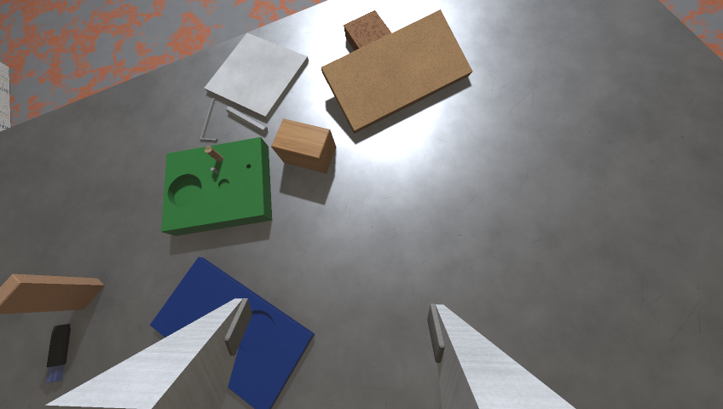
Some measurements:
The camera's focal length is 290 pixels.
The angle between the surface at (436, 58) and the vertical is 73°.
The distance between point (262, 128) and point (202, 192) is 0.109 m.
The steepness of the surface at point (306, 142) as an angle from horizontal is 0°.
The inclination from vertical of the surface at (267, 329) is 90°.
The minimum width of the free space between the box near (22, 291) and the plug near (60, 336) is 0.018 m.
